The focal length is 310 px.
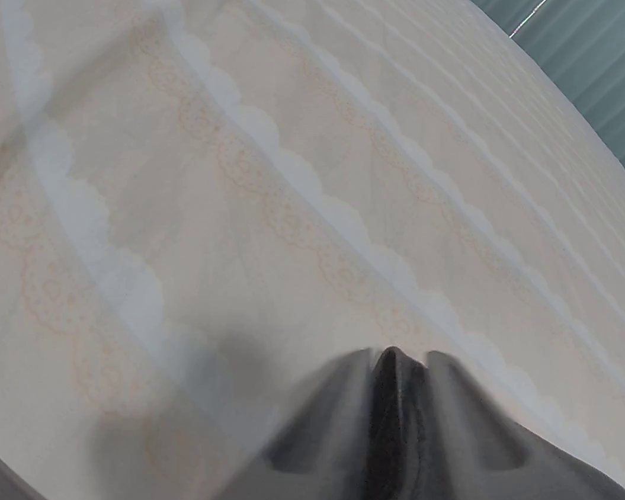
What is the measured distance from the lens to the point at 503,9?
0.858 metres

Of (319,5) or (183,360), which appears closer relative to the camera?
(183,360)

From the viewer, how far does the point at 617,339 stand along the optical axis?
0.581 ft

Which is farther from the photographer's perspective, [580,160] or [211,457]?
[580,160]

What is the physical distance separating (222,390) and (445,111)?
23.7 cm

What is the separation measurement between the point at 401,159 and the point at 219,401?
0.468 feet

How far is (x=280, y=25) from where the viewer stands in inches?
6.92

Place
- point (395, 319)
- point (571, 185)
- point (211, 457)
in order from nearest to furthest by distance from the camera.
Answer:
1. point (211, 457)
2. point (395, 319)
3. point (571, 185)

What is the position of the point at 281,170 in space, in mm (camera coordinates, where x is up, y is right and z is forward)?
(32, -14, 128)

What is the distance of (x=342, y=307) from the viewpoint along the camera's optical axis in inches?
4.43

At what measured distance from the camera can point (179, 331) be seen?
90 millimetres

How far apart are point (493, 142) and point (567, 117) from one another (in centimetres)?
55.2

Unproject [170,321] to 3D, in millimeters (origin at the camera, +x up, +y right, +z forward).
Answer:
(-21, -42, 91)

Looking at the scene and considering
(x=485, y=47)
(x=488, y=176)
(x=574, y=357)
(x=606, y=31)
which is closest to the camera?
(x=574, y=357)

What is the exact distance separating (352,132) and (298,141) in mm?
35

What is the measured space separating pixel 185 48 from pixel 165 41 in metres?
0.011

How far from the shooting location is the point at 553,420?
0.120m

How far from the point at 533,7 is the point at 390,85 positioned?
1.294 m

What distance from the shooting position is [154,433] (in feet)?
0.252

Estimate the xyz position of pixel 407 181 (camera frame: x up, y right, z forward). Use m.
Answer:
(0.036, 0.050, 0.156)

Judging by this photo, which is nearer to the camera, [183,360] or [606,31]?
[183,360]

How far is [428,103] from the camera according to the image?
0.680ft

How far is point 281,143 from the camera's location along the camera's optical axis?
0.441 ft
